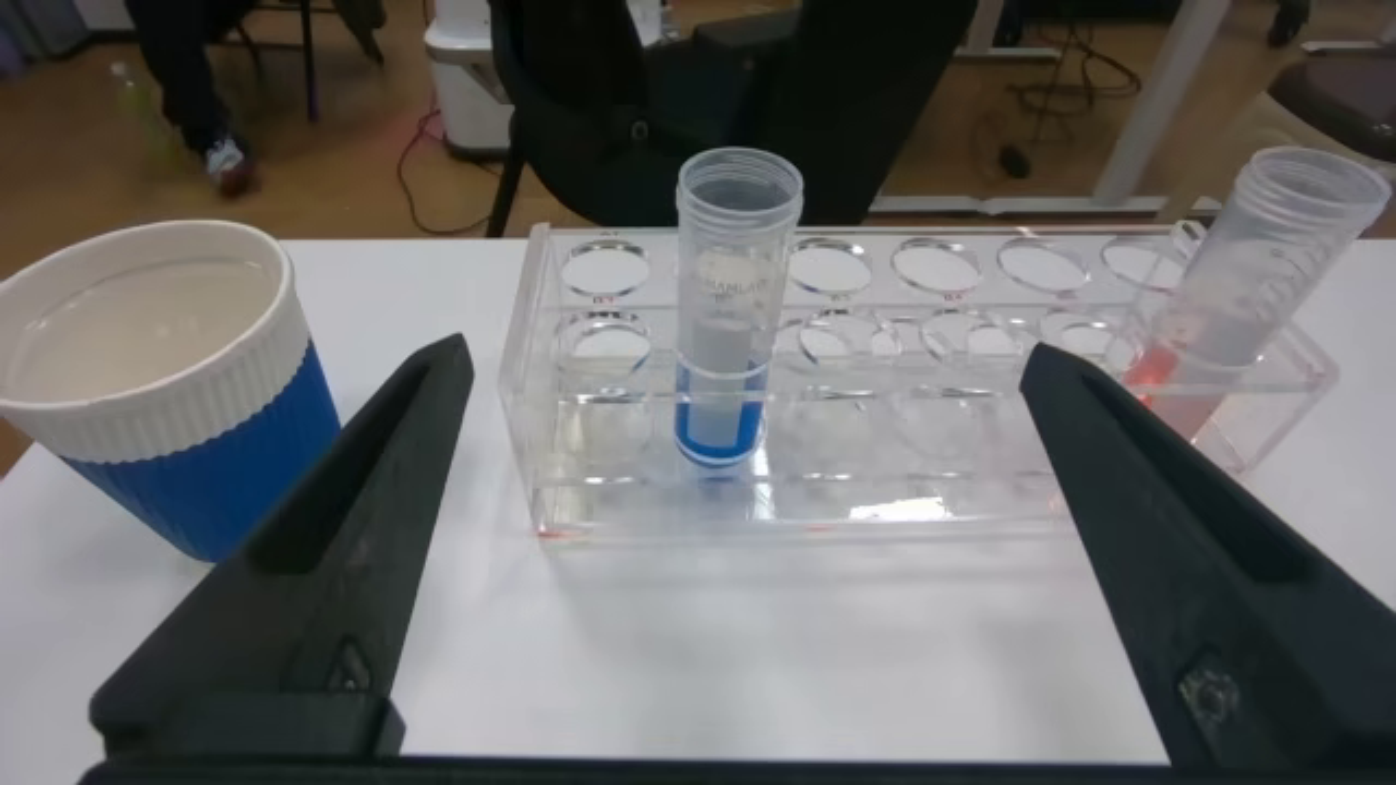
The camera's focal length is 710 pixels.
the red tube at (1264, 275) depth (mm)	180
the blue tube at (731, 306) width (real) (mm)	26
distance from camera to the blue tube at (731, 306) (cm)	18
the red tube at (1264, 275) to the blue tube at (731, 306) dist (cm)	14
